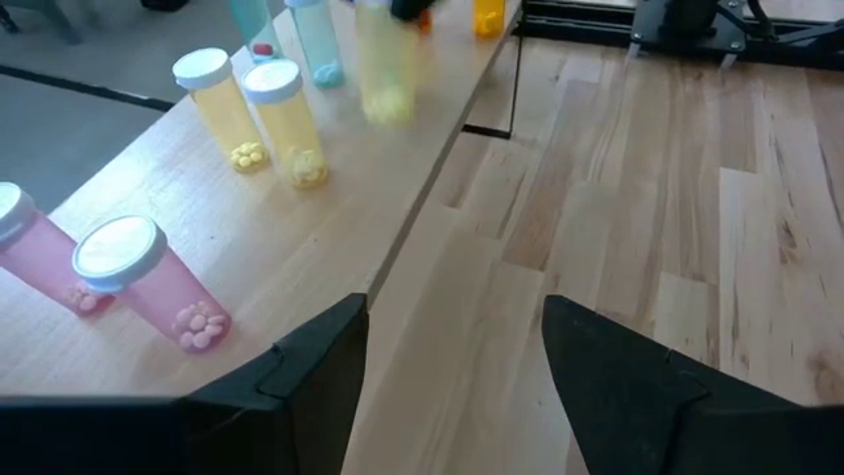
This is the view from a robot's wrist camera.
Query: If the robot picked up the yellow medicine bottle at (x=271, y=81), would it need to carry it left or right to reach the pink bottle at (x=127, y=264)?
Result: Left
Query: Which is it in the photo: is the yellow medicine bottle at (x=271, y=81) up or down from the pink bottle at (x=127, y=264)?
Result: Up
